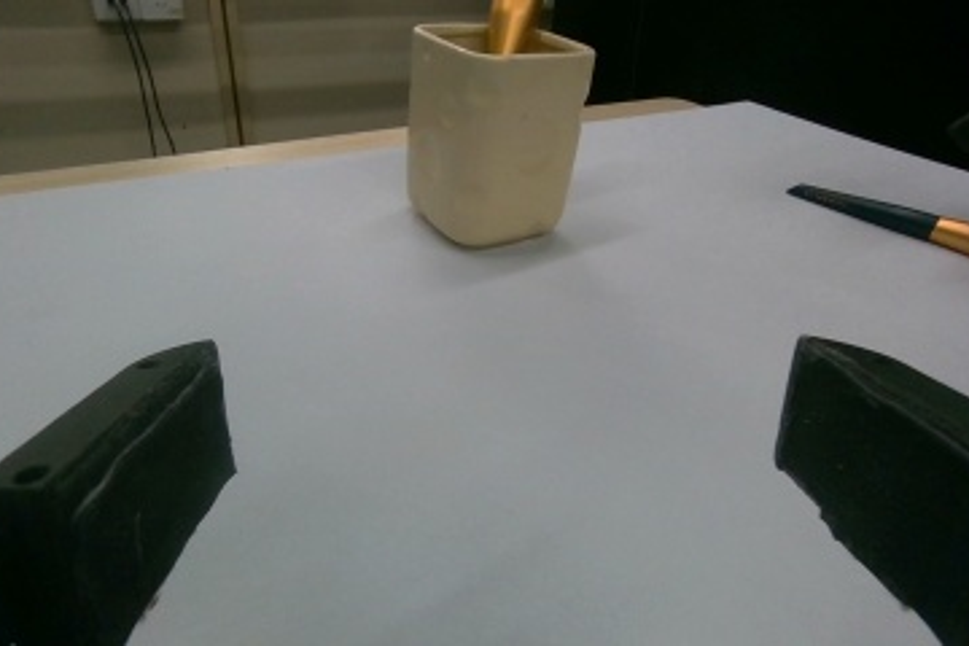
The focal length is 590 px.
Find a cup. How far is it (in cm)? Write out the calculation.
Location: (493, 127)
Edge pixels: (493, 244), (502, 56)
Span in the image = √((502 - 493)² + (244 - 56)²) = 188 px
Physical span ≈ 10.2 cm
Distance = focal length · physical span / span in the image = 590 · 10.2 / 188 = 32.0 cm
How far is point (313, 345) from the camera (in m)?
0.264
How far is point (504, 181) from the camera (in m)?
0.318
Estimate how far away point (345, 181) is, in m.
0.416
